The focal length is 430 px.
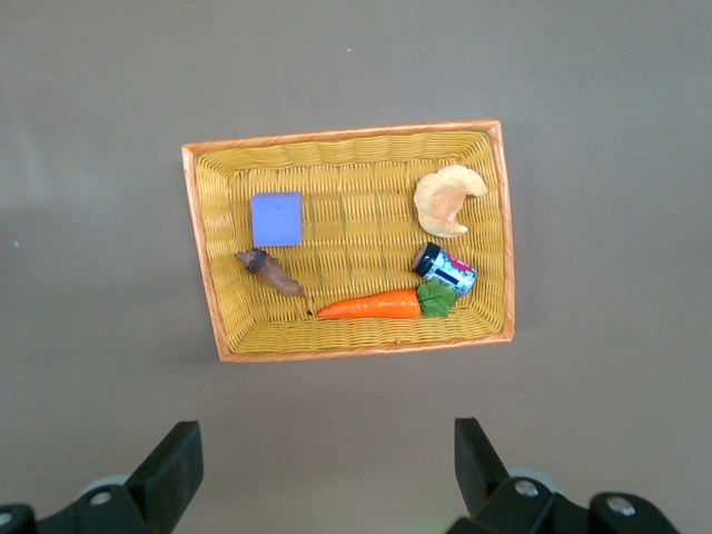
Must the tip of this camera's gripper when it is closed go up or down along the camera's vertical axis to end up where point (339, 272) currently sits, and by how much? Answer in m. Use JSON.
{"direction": "up", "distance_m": 0.055}

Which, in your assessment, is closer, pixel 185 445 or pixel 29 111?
pixel 185 445

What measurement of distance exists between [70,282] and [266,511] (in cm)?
45.3

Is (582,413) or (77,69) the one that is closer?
(77,69)

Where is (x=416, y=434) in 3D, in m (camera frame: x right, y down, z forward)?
(0.087, 0.249, 0.646)

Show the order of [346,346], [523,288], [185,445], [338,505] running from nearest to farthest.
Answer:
[185,445] < [346,346] < [523,288] < [338,505]

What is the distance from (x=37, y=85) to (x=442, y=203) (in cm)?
56.5

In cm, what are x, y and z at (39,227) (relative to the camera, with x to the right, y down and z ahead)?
(-45.3, -5.9, 60.5)

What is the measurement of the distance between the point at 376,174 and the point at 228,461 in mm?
482

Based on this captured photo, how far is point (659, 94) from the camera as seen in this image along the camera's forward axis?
0.574 metres

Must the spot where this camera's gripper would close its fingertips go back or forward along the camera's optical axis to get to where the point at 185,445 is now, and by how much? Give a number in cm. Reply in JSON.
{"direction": "back", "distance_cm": 3.0}

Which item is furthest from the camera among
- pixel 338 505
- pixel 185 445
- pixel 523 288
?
pixel 338 505

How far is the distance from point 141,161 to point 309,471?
0.513 meters

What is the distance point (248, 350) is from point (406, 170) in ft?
1.053

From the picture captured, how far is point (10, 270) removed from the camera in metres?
0.614

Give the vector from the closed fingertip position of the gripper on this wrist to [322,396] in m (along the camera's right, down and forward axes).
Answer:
(-0.043, 0.130, 0.474)

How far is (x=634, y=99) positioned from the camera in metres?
0.575

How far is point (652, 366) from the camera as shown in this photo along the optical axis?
63.1 centimetres

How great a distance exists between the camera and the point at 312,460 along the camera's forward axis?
65.2cm

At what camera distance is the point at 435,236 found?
597 millimetres

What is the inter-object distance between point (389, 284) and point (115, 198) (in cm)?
40.4

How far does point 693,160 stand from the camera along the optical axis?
58.7cm

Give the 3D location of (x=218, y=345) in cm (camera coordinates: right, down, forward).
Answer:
(-18.2, 10.0, 55.9)

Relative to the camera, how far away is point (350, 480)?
65.6 centimetres

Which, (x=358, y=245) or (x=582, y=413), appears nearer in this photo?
(x=358, y=245)

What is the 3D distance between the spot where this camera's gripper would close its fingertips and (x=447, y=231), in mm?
437

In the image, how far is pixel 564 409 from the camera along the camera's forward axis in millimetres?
642
